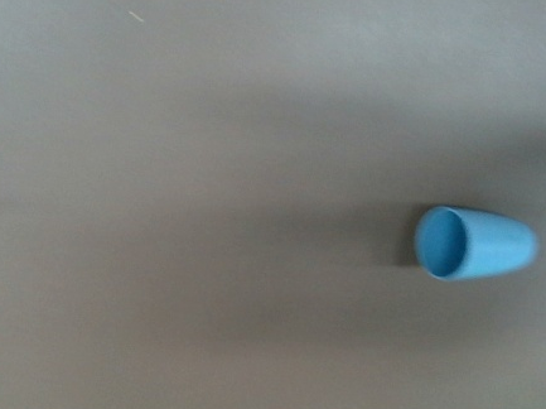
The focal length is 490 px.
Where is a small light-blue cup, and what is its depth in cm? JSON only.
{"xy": [462, 243], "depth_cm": 54.3}
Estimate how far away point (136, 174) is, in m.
0.47
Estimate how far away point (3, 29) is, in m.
0.40
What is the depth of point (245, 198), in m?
0.50
